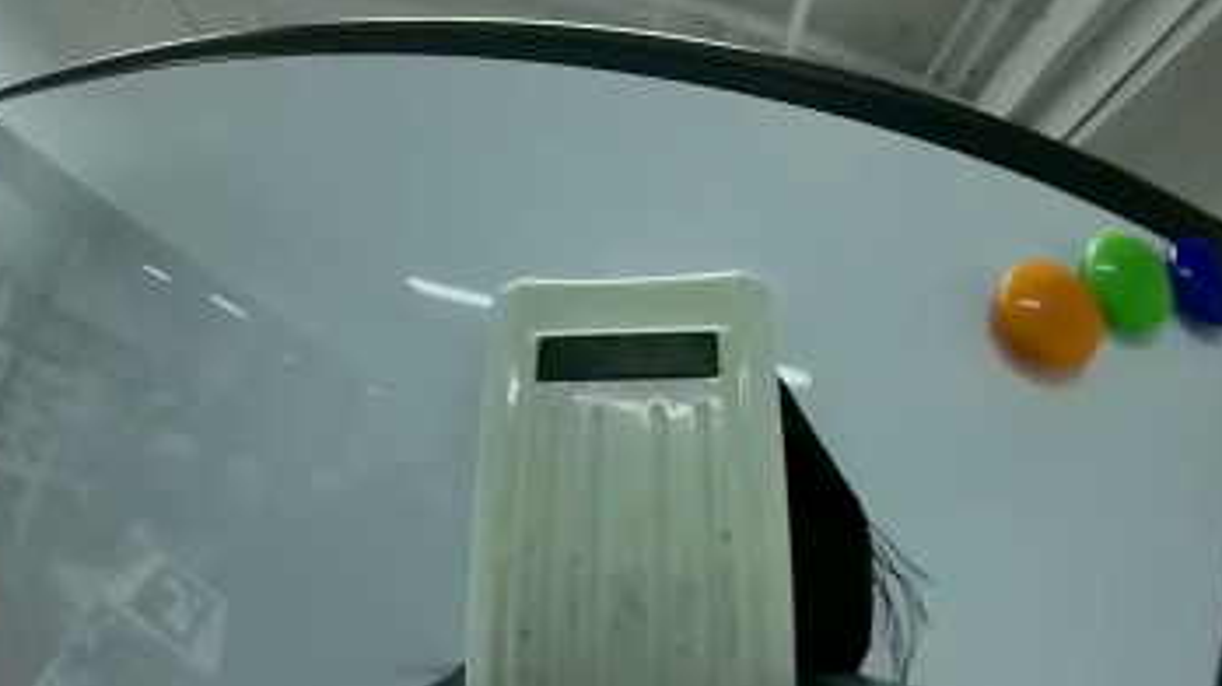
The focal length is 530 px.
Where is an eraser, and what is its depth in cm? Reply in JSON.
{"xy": [621, 575], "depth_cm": 8.3}
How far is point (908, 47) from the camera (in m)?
1.600
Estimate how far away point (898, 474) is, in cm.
11.6
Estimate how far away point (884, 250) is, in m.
0.132
